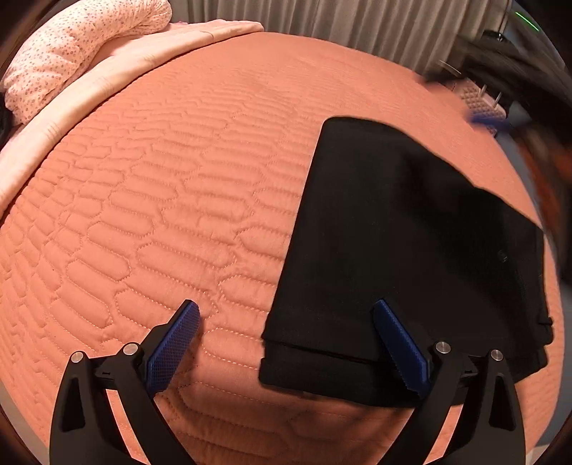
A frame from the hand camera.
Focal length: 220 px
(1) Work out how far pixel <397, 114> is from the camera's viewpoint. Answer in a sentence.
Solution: The depth is 290 mm.
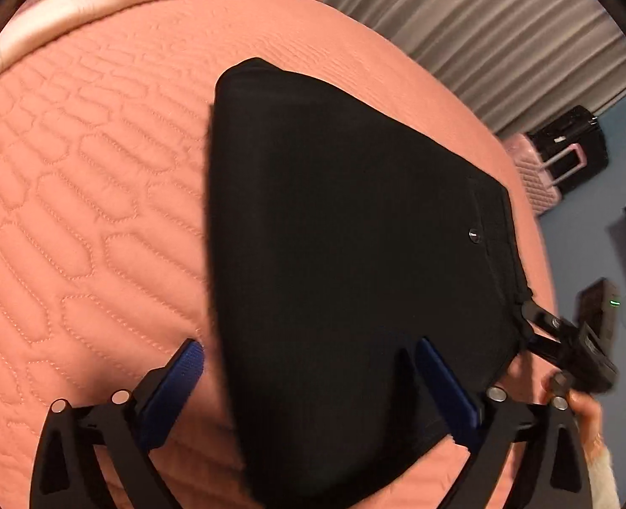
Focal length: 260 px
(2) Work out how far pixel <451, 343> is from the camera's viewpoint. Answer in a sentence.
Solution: The depth is 156 mm.
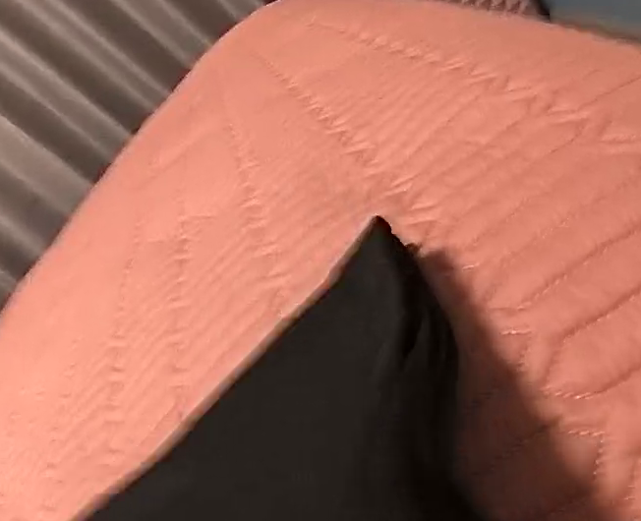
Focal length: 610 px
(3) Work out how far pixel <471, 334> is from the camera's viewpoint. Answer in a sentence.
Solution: The depth is 151 mm.
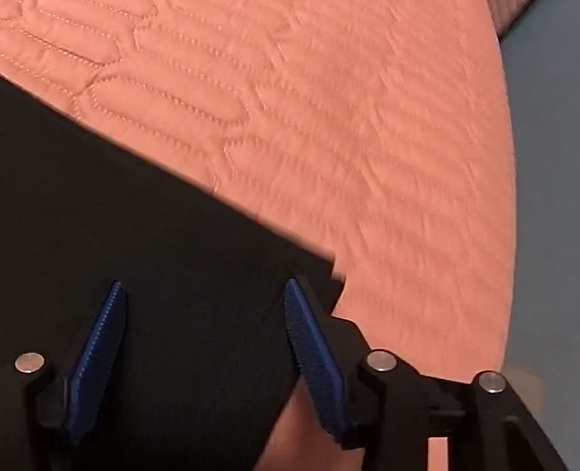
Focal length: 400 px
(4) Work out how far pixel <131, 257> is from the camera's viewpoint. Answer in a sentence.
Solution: The depth is 130 mm.
